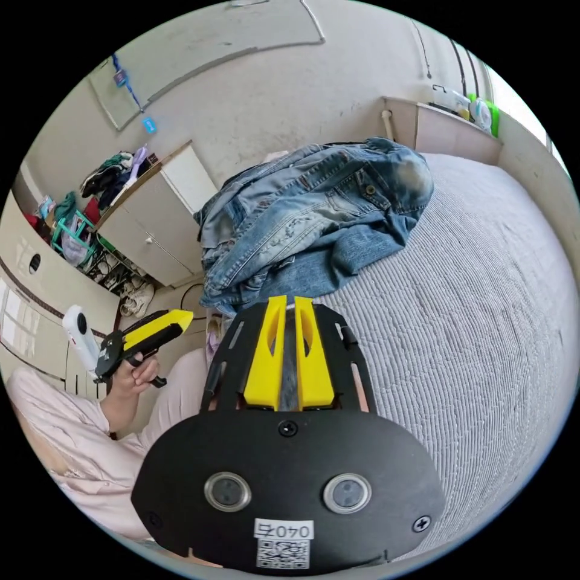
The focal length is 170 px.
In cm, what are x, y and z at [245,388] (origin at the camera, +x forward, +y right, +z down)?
(6.1, -1.8, 3.7)

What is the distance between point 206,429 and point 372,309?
26.9 cm

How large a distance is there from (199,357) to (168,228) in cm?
82.0

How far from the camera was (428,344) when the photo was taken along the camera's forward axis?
0.686 ft

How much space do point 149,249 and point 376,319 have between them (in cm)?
122.7

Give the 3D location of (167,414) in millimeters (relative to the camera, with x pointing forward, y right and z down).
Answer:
(245, -259, 247)

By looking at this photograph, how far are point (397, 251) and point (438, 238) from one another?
13.9 cm

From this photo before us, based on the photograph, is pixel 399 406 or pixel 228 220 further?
pixel 228 220

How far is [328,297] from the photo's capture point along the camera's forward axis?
28.5 cm

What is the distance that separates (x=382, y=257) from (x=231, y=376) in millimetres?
322

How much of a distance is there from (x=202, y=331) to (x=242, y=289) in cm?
90.2

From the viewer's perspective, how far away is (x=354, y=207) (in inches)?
13.35

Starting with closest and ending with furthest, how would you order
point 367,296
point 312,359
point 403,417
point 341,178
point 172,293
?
1. point 312,359
2. point 403,417
3. point 367,296
4. point 341,178
5. point 172,293

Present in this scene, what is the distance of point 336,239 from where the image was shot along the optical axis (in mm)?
312

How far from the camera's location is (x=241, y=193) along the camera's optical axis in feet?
1.15

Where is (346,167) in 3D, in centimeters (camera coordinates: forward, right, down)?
(32.2, 13.1, -30.5)

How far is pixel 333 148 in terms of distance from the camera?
33.7 cm

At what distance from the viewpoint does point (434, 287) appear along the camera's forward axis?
249 millimetres

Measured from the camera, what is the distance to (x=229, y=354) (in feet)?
0.24

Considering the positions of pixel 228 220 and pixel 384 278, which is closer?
pixel 384 278

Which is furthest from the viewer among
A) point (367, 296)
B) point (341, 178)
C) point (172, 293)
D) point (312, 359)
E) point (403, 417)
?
point (172, 293)

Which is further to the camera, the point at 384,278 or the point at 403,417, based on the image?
the point at 384,278

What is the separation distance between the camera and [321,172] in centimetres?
34.5
